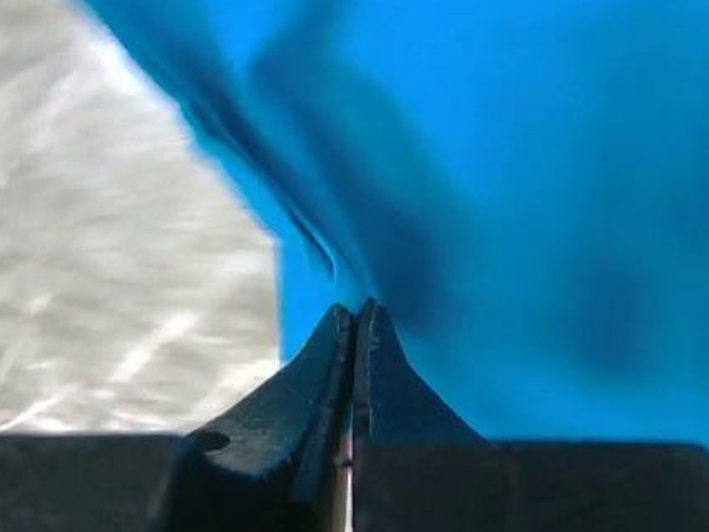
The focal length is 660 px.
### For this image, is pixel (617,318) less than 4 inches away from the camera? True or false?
False

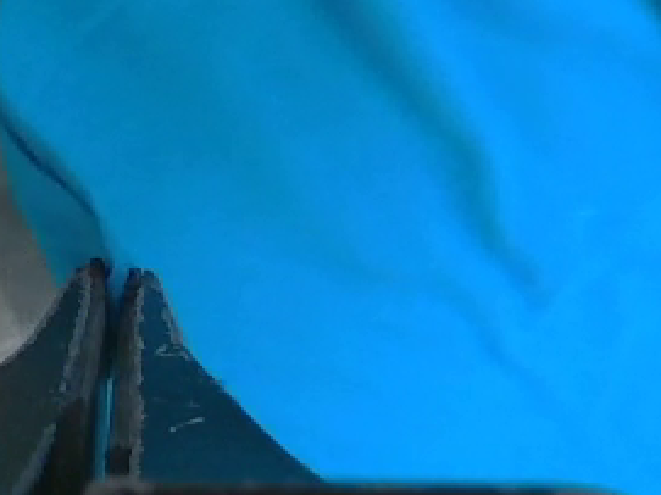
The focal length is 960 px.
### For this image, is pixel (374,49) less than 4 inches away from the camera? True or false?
False

